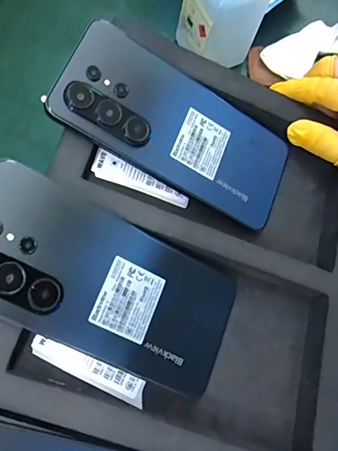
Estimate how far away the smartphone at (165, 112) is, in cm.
26.6
